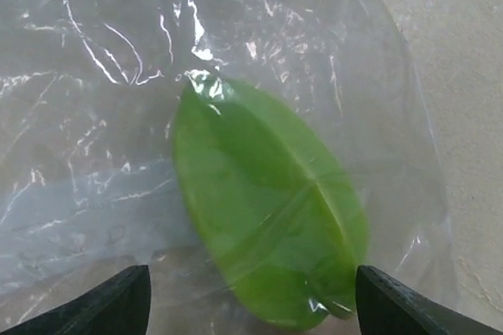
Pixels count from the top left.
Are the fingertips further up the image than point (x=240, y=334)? yes
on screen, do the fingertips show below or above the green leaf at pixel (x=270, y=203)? below
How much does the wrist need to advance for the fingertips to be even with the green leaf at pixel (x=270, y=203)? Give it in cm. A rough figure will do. approx. 2 cm
